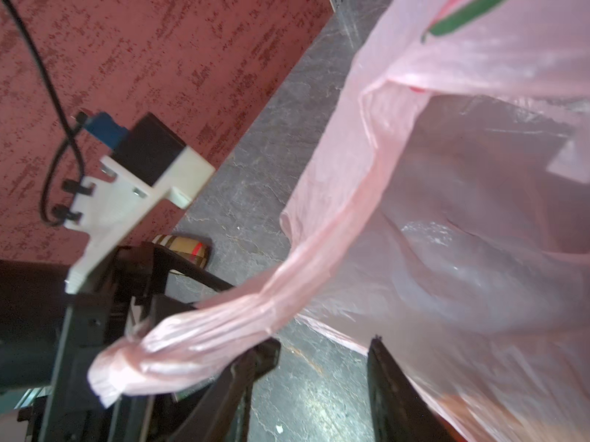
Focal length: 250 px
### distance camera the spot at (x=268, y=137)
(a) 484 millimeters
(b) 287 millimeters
a

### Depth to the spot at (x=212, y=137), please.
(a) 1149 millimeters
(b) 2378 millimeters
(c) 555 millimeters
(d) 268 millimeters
c

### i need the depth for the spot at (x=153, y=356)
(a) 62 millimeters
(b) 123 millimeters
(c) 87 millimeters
c

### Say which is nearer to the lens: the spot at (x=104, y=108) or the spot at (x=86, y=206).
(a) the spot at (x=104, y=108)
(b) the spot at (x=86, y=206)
b

